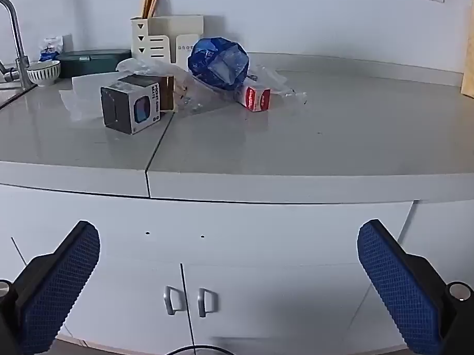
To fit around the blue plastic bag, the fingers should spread 5.2 inches.
